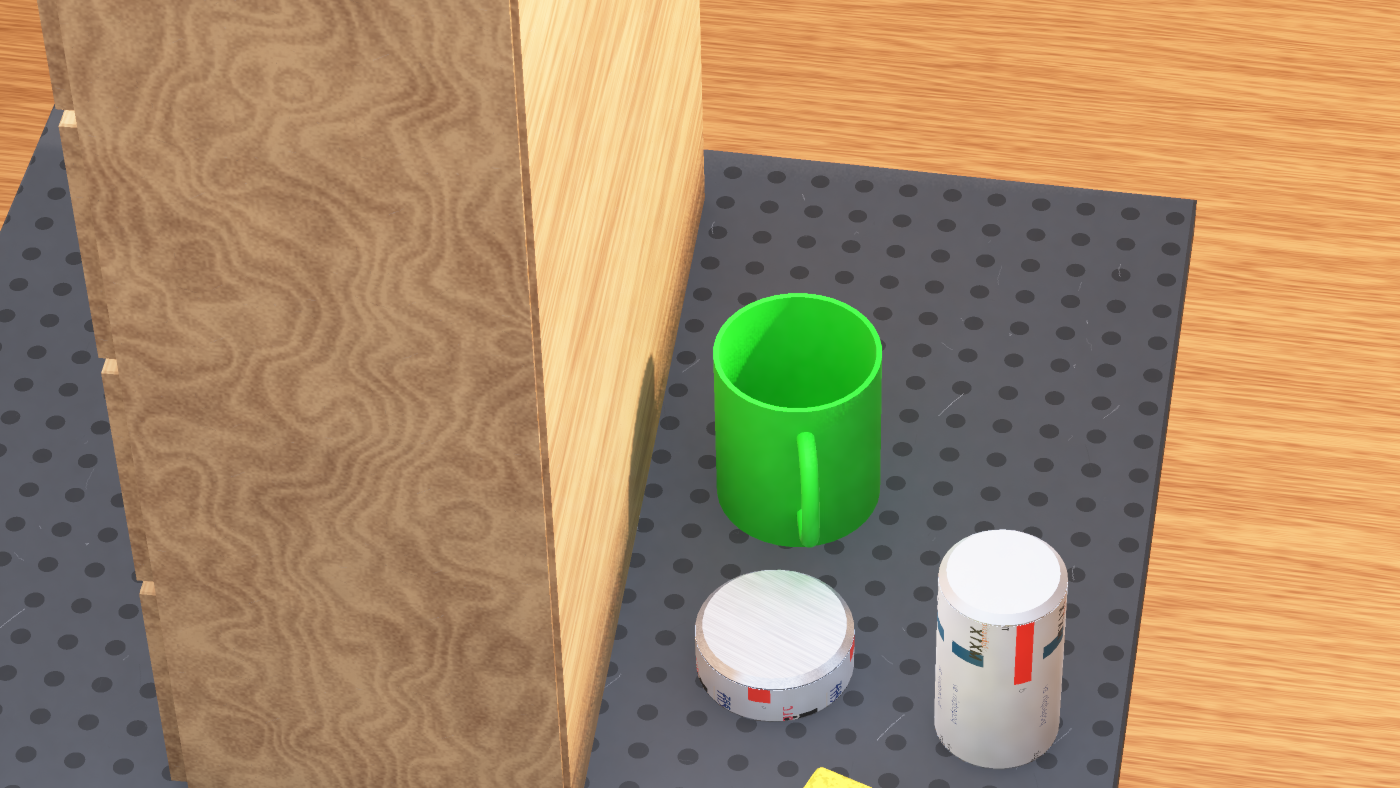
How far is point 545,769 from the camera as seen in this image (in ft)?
7.057

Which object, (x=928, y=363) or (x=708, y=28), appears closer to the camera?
(x=928, y=363)

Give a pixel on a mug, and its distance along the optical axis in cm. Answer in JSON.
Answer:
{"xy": [798, 450], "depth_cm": 225.9}

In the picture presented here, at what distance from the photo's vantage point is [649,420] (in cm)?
235.8

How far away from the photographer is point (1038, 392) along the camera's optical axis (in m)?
2.411

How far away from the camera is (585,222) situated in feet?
6.704

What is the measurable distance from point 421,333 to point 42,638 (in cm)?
45.5

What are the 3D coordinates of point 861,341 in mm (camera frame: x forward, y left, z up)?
(2316, -89, 29)

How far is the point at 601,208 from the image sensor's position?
209.5cm

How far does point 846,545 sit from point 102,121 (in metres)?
0.612

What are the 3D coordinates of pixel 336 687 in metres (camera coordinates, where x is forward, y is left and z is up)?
(2.128, 0.184, -0.148)

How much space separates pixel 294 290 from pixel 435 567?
18.9 centimetres

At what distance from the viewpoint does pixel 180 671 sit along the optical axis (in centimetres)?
213.6

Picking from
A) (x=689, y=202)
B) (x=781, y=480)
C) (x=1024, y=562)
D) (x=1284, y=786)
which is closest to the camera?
(x=1024, y=562)

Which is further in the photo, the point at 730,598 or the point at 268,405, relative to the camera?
the point at 730,598

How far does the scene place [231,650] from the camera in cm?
211.8

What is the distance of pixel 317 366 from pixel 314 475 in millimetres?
75

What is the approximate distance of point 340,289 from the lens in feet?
6.314
